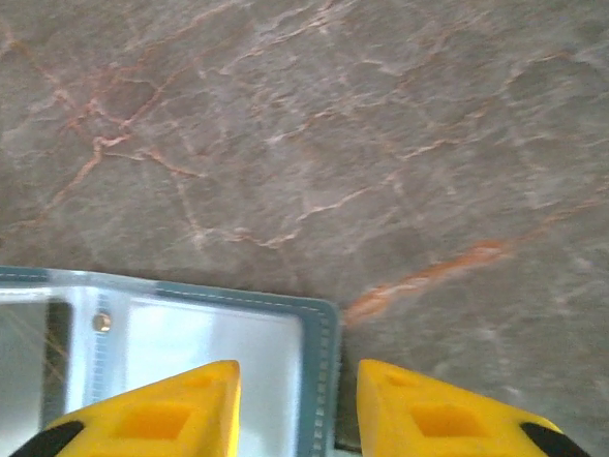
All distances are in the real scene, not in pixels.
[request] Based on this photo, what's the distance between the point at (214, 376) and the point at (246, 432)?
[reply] 4.4 cm
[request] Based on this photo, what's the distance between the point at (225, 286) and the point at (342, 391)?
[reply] 4.6 cm
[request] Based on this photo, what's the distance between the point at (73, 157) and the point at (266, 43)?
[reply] 8.1 cm
